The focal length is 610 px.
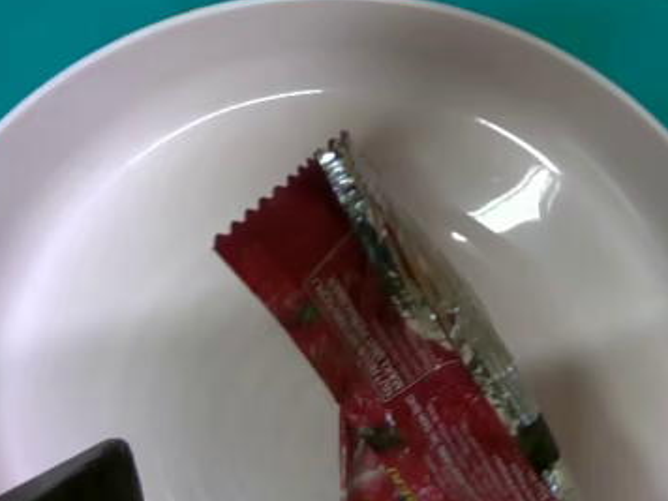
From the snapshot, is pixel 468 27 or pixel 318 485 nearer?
pixel 468 27

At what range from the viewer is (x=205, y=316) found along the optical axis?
139mm

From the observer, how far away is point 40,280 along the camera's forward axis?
0.443 feet

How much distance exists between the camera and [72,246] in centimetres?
13.4

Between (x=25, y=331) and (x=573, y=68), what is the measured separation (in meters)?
0.123

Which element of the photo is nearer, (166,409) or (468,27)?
(468,27)

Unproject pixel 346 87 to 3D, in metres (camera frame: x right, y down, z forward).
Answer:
(0.003, -0.034, 0.129)

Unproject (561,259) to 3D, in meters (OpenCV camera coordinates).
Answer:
(0.050, 0.002, 0.128)

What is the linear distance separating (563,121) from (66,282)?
0.109m

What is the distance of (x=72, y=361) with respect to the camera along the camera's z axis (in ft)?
0.458

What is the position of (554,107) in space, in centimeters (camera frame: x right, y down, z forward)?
(4.5, -2.9, 11.9)

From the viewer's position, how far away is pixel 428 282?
0.103 metres

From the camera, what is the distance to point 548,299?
0.131 meters

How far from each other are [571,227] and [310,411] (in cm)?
7.2

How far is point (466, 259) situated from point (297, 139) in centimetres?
4.5

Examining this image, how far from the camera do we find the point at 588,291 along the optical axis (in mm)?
128

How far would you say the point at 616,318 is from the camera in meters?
0.126

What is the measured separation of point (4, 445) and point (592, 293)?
130 millimetres

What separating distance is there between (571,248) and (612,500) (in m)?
0.060

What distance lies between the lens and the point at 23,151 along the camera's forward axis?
12.5cm
